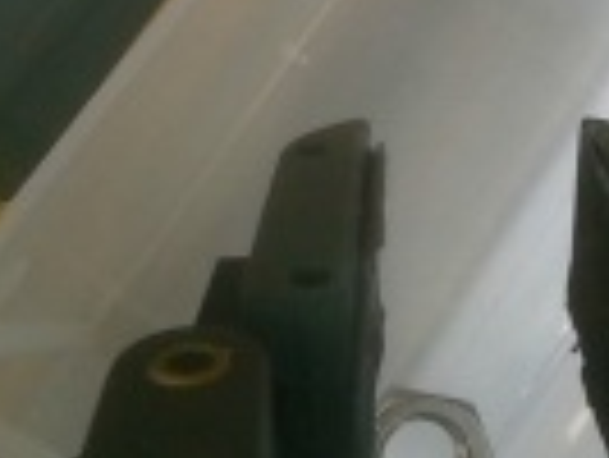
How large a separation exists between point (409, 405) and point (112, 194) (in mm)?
65

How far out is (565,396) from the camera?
188mm

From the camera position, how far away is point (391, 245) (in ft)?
0.626

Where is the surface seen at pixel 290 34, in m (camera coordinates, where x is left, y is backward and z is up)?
(0.002, -0.194, 0.038)

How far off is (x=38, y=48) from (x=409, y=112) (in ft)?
0.231

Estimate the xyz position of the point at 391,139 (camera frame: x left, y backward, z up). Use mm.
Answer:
(-17, -193, 18)

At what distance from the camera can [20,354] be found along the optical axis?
171mm

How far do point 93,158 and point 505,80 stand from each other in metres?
0.081

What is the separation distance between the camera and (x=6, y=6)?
0.604 feet

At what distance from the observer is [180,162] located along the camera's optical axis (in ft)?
0.630

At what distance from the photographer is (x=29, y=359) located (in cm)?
17.3

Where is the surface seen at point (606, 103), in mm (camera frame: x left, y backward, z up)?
(-61, -193, 25)

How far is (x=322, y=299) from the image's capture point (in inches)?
2.81

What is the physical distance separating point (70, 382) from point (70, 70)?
5.6cm

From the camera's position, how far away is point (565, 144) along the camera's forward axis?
192 mm

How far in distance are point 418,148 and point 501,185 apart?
18 mm

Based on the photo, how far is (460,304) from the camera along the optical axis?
0.190m

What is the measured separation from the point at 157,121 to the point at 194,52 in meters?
0.013
